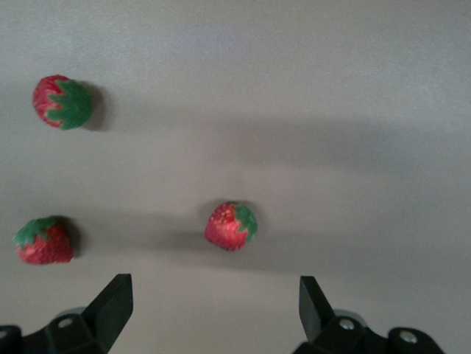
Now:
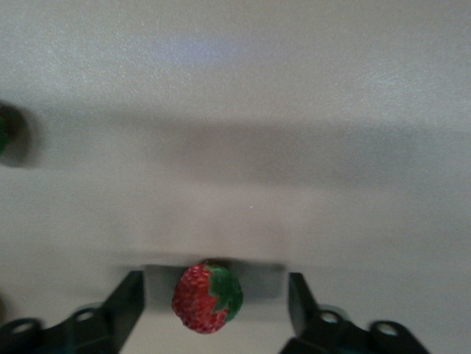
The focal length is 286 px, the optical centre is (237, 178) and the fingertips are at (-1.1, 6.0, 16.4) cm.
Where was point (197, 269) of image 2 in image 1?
[225, 206]
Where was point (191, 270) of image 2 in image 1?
[220, 206]
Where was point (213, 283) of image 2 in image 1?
[237, 213]
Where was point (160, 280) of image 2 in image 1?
[197, 217]
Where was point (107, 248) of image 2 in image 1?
[157, 195]
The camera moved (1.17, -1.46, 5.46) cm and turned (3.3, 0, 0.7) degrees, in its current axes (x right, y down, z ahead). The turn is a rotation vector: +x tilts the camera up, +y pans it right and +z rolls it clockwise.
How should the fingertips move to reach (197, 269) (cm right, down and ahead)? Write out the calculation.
Same point in image 1: (225, 206)
Lens distortion: small
Without the rotation = (225, 206) rotated by (-3.3, 0, -0.7) degrees = (225, 223)
Disparity in y = 223 - 269 = -46 px
Pixels from centre = 223 - 178 = 45 px
Depth = (focal length · move down - pixels from centre · move ahead) / disparity = (286 · (-1.46) - 45 · 5.46) / (-46) = (-417.56 - 245.7) / (-46) = -663.26 / (-46) = 14.4 cm
Right of the camera = (x - centre x) · depth / focal length = (197 - 237) · 14.4 / 286 = -2.0 cm
Down from the camera = (y - centre y) · depth / focal length = (269 - 178) · 14.4 / 286 = 4.6 cm
From the fingertips = (right, down, depth) - fingertips = (-2.0, 4.6, 14.4) - (-1.1, 6.0, 16.4) = (-0.9, -1.4, -2.0) cm
Is that point where the fingertips would close? maybe
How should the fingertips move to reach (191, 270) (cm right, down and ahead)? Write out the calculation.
Same point in image 1: (220, 206)
Lens distortion: small
Without the rotation = (220, 206) rotated by (-3.3, 0, -0.7) degrees = (220, 223)
Disparity in y = 223 - 270 = -47 px
Pixels from centre = 223 - 178 = 45 px
Depth = (focal length · move down - pixels from centre · move ahead) / disparity = (286 · (-1.46) - 45 · 5.46) / (-47) = (-417.56 - 245.7) / (-47) = -663.26 / (-47) = 14.1 cm
Right of the camera = (x - centre x) · depth / focal length = (191 - 237) · 14.1 / 286 = -2.3 cm
Down from the camera = (y - centre y) · depth / focal length = (270 - 178) · 14.1 / 286 = 4.5 cm
From the fingertips = (right, down, depth) - fingertips = (-2.3, 4.5, 14.1) - (-1.1, 6.0, 16.4) = (-1.2, -1.5, -2.3) cm
Is that point where the fingertips would close? maybe
